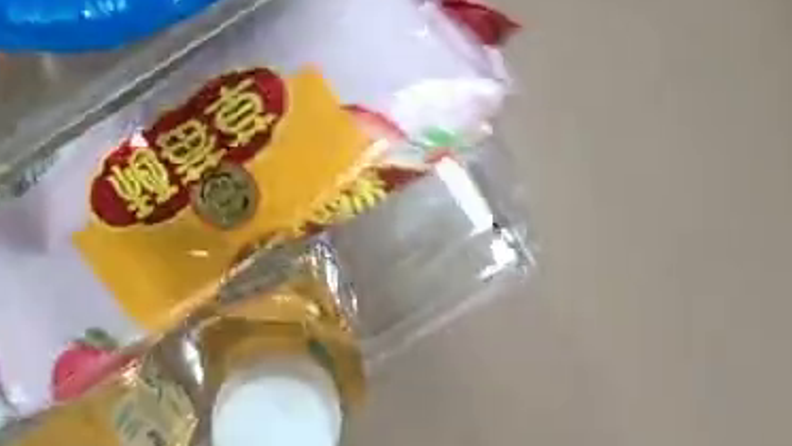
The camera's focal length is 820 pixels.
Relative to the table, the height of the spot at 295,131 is 174 millimetres.
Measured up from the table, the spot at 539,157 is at 0 millimetres.
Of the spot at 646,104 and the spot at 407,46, the spot at 407,46 is higher.
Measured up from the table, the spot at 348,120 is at 175 millimetres.
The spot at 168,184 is 172 millimetres above the table.
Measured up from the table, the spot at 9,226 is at 168 millimetres.
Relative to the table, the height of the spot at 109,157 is 168 millimetres.
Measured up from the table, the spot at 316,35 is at 168 millimetres.
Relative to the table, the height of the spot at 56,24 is 258 millimetres.
